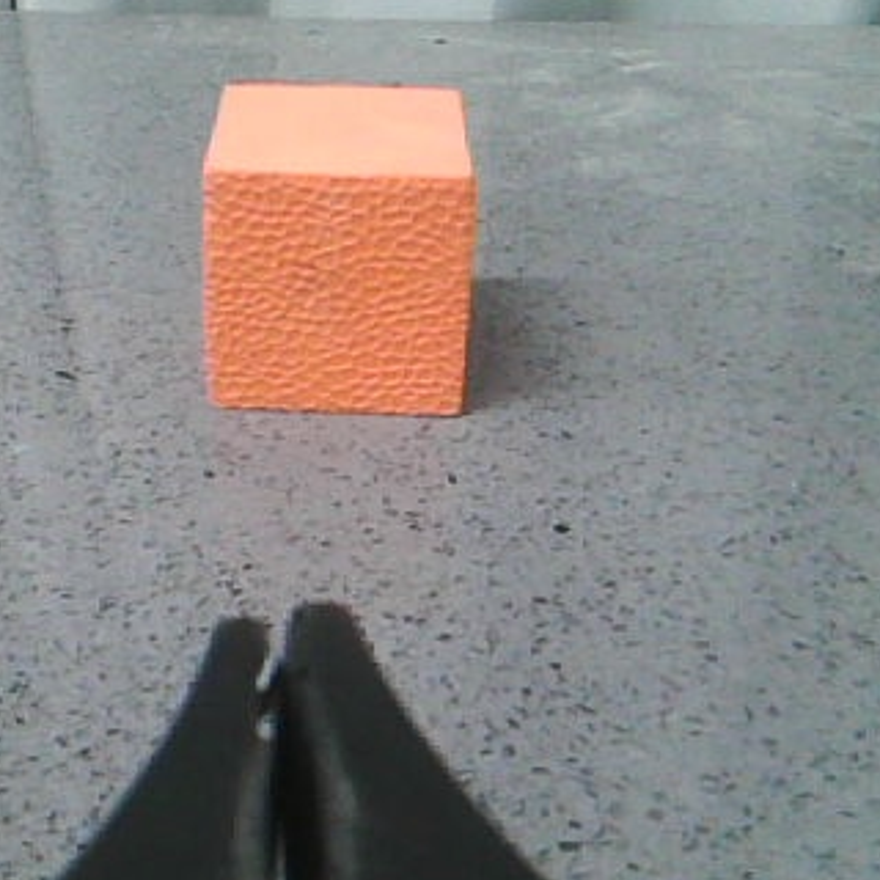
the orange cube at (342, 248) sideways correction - Right 1.0 centimeters
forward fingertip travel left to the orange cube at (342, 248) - 18.8 centimeters
